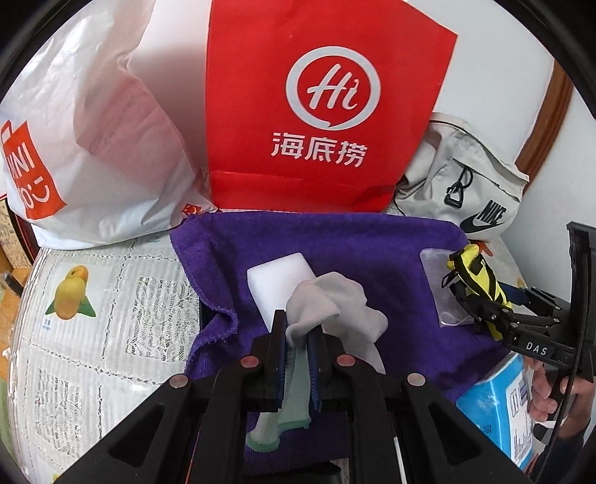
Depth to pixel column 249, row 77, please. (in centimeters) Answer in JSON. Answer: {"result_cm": 14.5}
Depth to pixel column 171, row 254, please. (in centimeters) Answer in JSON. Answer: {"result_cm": 20.9}
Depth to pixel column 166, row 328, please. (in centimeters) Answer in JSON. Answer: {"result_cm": 16.6}
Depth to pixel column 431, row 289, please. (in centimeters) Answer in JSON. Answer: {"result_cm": 23.5}
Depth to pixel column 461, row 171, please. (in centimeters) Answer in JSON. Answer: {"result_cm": 24.2}
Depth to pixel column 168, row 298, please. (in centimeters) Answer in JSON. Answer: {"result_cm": 18.3}
